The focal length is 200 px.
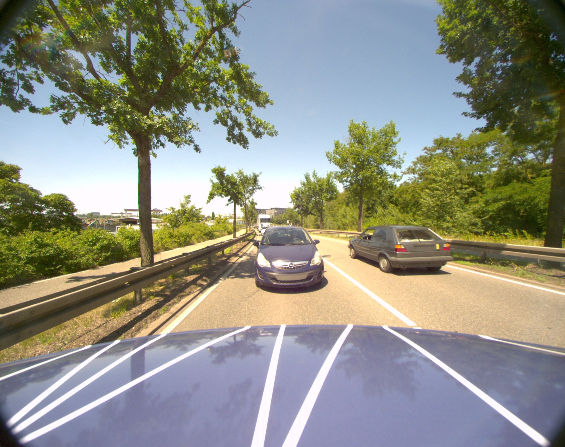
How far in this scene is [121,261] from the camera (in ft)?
25.7

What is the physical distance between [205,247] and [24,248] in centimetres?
899

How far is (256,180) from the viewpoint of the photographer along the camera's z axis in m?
27.8

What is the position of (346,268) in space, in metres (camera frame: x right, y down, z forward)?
(2.28, 1.55, 7.22)

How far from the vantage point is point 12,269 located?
4.69 metres

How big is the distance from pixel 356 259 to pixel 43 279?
1032 centimetres

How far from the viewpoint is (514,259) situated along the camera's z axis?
523 cm

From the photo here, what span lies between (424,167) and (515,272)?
21.3 m

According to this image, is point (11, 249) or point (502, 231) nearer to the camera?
point (11, 249)

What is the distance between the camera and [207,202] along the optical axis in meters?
14.7

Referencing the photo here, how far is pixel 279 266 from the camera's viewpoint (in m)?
4.38

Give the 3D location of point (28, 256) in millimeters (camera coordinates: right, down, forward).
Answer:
(-6592, 782, 5132)

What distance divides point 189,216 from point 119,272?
52.9 feet

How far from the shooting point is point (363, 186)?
628 inches

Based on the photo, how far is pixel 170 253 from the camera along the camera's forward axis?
431 inches

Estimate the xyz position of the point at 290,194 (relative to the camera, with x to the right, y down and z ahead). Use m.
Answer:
(1.43, -6.44, 41.16)

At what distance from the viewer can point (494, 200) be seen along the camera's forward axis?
1745 centimetres

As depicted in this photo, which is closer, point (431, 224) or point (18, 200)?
point (18, 200)

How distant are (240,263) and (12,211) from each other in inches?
405

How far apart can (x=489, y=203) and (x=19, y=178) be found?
3230 centimetres

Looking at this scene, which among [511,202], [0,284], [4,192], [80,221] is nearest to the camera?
[0,284]

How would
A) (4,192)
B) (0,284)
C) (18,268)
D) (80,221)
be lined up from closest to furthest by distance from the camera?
(0,284)
(18,268)
(4,192)
(80,221)

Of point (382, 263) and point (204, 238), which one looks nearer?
point (382, 263)
